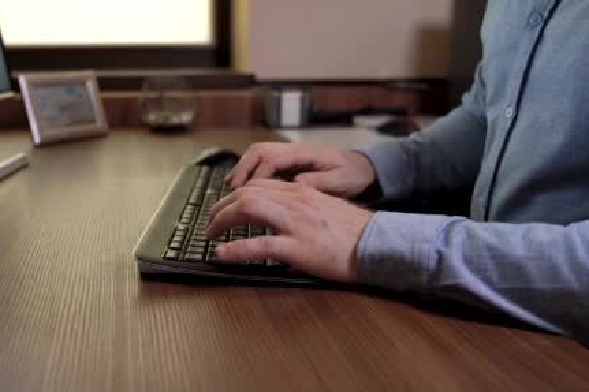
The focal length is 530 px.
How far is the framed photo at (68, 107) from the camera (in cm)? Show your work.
Endpoints: (25, 110), (101, 97)
True span ≈ 18.2 cm
Apparent span = √((101 − 25)² + (110 − 97)²) = 77 px
Depth = focal length × true span ÷ apparent span = 530 × 18.2 ÷ 77 = 125.3 cm
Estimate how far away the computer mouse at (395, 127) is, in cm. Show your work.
Endpoints: (375, 129), (418, 124)
True span ≈ 10.6 cm
Apparent span = √((418 − 375)² + (129 − 124)²) = 43 px
Depth = focal length × true span ÷ apparent span = 530 × 10.6 ÷ 43 = 130.7 cm
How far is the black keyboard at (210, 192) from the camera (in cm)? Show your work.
Endpoints: (228, 161), (164, 258)
True span ≈ 13.1 cm
Apparent span = √((228 − 164)² + (258 − 161)²) = 116 px
Depth = focal length × true span ÷ apparent span = 530 × 13.1 ÷ 116 = 59.9 cm
